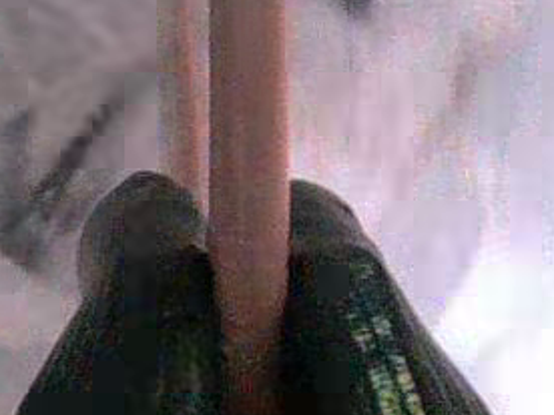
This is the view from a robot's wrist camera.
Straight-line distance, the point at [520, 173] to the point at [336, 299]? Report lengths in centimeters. approx 94.5 cm
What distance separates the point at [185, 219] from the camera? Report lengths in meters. Roughly 0.081 m.
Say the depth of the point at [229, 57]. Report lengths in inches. I'd estimate 2.8 in.
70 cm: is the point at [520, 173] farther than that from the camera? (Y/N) Y
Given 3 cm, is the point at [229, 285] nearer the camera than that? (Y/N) N
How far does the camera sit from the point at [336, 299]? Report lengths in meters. It's about 0.069 m away.
